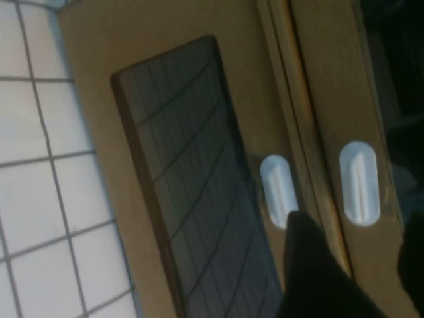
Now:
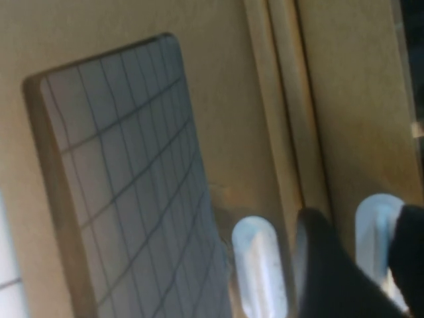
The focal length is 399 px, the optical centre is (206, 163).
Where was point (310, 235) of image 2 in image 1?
on the gripper
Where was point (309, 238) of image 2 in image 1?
on the gripper
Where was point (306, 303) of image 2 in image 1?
on the gripper
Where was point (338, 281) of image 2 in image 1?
on the gripper
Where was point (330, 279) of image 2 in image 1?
on the gripper
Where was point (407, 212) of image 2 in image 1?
on the gripper
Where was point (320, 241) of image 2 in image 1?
on the gripper
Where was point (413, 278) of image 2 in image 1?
on the gripper
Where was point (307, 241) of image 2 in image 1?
on the gripper
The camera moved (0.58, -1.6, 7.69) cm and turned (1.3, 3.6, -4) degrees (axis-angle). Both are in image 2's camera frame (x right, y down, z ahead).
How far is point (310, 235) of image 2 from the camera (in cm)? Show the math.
In image 1: it moves with the camera, so can't triangulate
Depth ≈ 9.8 cm
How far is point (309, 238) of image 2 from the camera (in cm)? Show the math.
In image 1: it moves with the camera, so can't triangulate
Depth ≈ 9.7 cm
